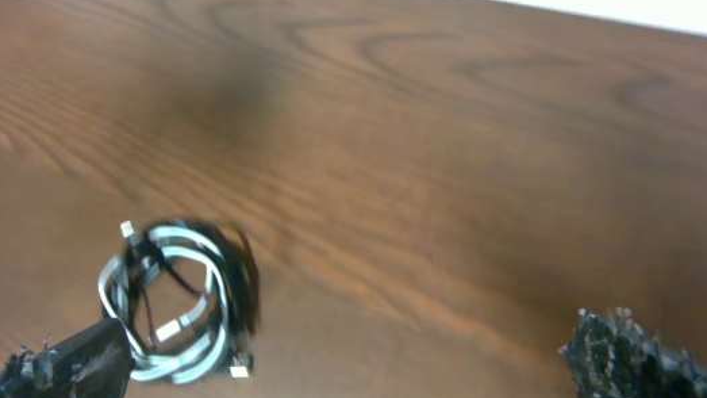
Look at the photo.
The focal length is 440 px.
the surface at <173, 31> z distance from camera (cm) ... 51
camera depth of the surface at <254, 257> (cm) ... 35
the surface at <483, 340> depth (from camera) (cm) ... 30
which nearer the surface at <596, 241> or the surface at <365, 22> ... surface at <596, 241>
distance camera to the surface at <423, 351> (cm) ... 31
